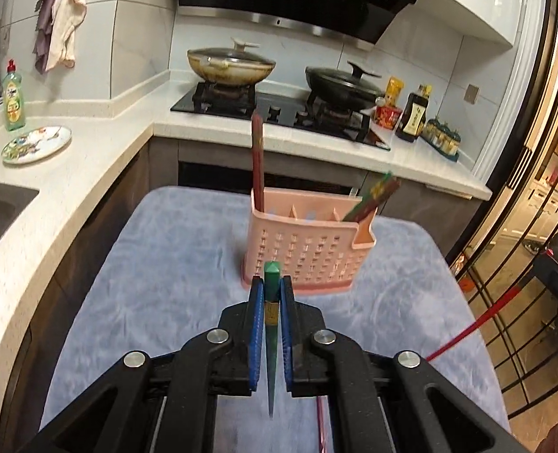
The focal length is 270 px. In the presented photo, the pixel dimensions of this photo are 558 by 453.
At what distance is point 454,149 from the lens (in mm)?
1061

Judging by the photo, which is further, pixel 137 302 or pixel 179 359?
pixel 137 302

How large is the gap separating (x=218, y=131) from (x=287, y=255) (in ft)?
1.59

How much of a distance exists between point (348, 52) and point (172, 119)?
2.947ft

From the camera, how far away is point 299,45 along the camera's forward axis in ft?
3.42

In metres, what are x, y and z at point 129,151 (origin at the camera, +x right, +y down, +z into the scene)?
(-0.347, -0.171, 0.545)

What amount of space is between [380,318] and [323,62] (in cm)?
115.4

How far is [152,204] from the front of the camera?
20.19 inches

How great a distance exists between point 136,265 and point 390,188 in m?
0.39

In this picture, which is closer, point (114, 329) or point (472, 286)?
point (114, 329)

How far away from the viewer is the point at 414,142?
112.9cm

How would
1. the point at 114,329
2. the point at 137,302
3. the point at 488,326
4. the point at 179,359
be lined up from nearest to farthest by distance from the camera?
1. the point at 179,359
2. the point at 114,329
3. the point at 137,302
4. the point at 488,326

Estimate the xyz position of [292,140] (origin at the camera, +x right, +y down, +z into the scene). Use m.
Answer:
(0.038, -0.244, 0.745)

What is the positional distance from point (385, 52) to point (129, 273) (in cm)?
138.5

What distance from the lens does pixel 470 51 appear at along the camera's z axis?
0.94 meters

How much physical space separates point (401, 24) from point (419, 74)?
29.6 cm

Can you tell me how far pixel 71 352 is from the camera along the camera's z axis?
0.820 ft

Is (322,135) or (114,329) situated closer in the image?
(114,329)

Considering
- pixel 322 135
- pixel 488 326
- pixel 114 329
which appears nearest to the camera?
pixel 114 329

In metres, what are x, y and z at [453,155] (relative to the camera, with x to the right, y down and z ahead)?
(0.839, -0.328, 1.077)

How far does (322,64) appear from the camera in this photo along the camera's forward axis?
1107 millimetres

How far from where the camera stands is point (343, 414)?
0.05 metres

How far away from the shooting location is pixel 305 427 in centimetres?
26.1
